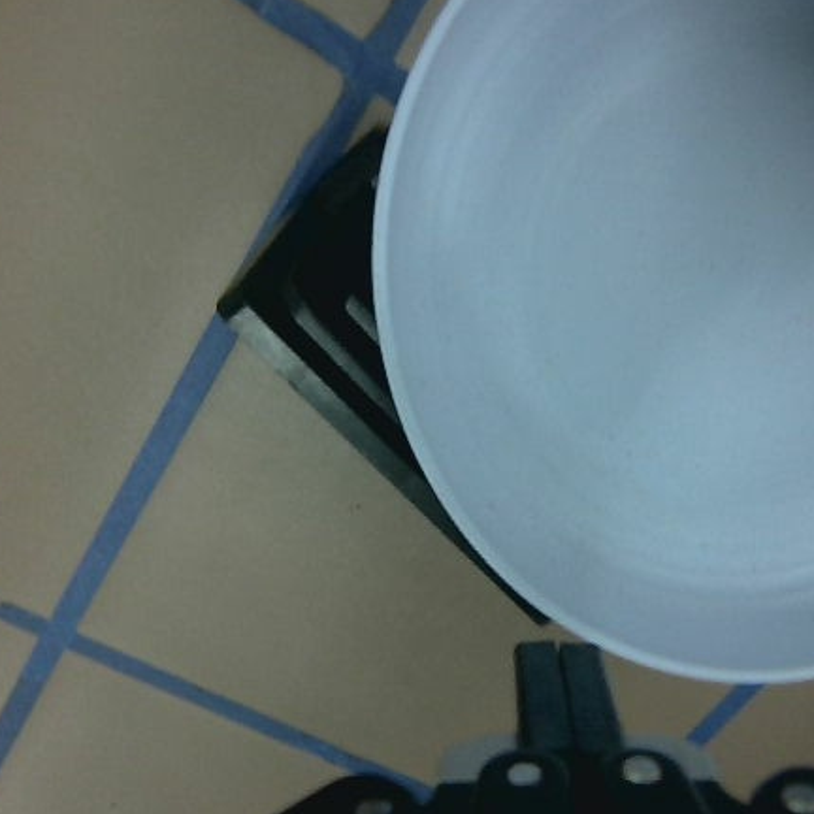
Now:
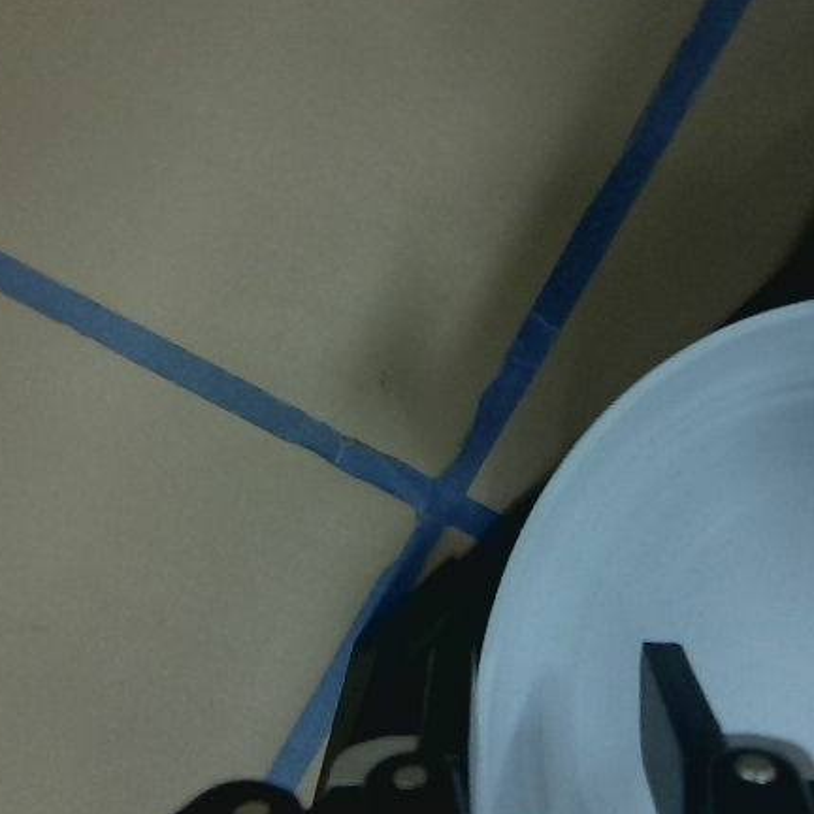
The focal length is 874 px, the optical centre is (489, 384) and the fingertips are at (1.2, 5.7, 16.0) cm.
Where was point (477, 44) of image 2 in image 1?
out of view
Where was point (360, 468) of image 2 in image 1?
[288, 21]
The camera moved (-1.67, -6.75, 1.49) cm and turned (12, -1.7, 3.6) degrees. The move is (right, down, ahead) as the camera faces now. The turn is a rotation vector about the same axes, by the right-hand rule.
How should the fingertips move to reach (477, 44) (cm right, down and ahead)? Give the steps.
Match in image 1: out of view, so can't triangulate
Estimated depth ≈ 21.9 cm
Right of the camera = (x - centre x) · depth / focal length = (477 - 489) · 21.9 / 874 = -0.3 cm
Down from the camera = (y - centre y) · depth / focal length = (44 - 384) · 21.9 / 874 = -8.5 cm
From the fingertips = (right, down, depth) - fingertips = (-0.3, -8.5, 21.9) - (1.2, 5.7, 16.0) = (-1.5, -14.2, 5.9) cm
Between the fingers? no
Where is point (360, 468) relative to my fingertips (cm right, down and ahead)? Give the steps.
Match in image 1: (288, 21)
Lens distortion: small
Without the rotation = (288, 21) rotated by (-12, 1.7, -3.6) degrees = (311, 234)
Parallax in y = 234 - 468 = -234 px
Pixels from centre = 234 - 384 = -150 px
Depth = (focal length · move down - pixels from centre · move ahead) / parallax = (874 · (-6.75) - (-150) · 1.49) / (-234) = (-5899.5 - (-223.5)) / (-234) = -5676 / (-234) = 24.3 cm
Right of the camera = (x - centre x) · depth / focal length = (360 - 489) · 24.3 / 874 = -3.6 cm
Down from the camera = (y - centre y) · depth / focal length = (468 - 384) · 24.3 / 874 = 2.3 cm
From the fingertips = (right, down, depth) - fingertips = (-3.6, 2.3, 24.3) - (1.2, 5.7, 16.0) = (-4.8, -3.4, 8.3) cm
Between the fingers? no
